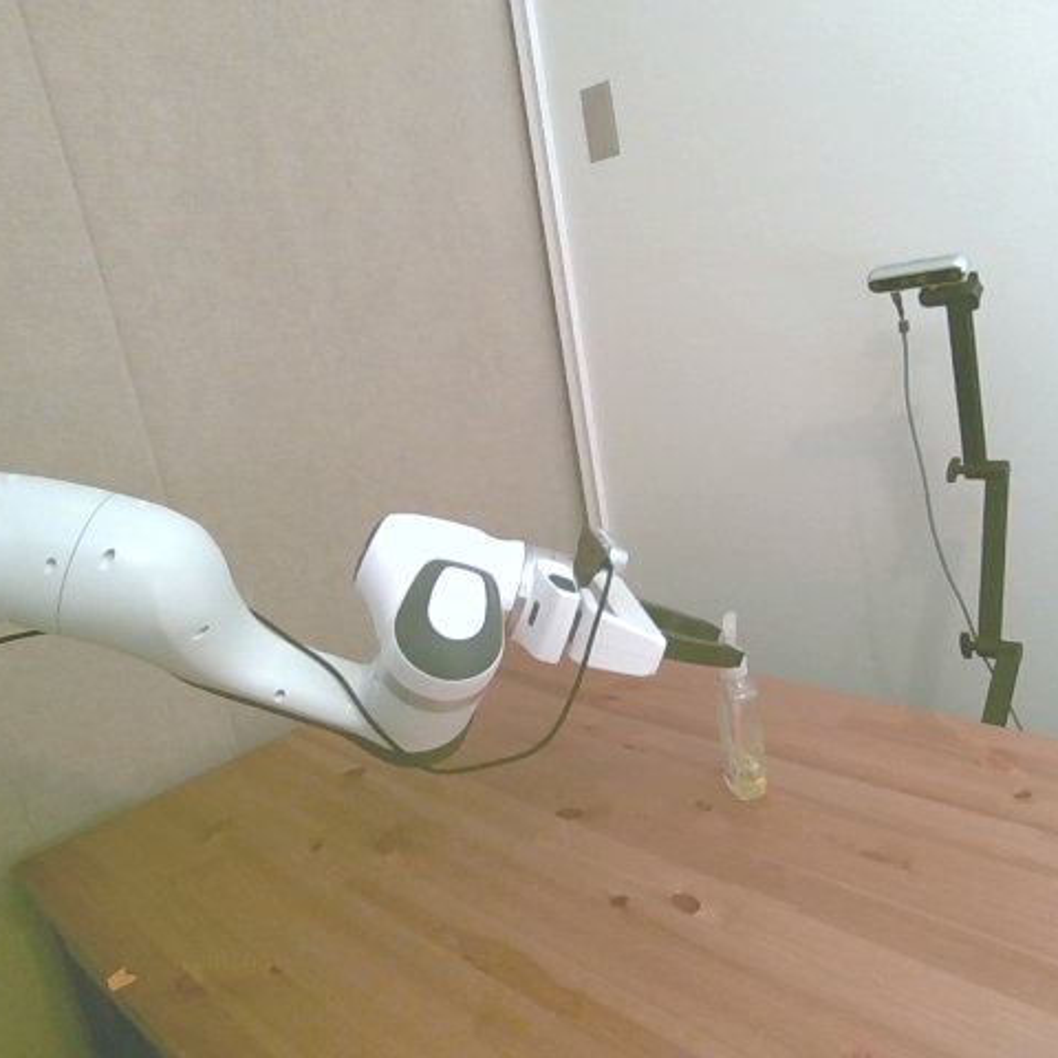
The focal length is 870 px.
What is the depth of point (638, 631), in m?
0.721
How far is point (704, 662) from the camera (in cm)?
80.4
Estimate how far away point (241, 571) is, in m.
0.515
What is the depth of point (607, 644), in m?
0.717
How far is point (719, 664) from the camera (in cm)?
81.1
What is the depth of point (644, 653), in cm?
72.3
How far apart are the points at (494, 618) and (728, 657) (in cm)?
25.7
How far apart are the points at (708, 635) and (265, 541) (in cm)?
47.0
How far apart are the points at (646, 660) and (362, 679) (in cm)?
23.6
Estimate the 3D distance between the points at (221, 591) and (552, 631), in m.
0.270
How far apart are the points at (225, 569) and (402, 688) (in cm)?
15.2
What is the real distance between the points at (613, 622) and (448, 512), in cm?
16.3
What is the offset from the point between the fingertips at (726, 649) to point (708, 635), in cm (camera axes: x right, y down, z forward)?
-1.6, -1.0, 2.3
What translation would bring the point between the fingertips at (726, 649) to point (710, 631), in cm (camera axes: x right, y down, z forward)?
-1.3, -1.5, 2.3
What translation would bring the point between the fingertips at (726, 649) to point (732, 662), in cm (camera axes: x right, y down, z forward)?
0.3, 0.8, -3.5
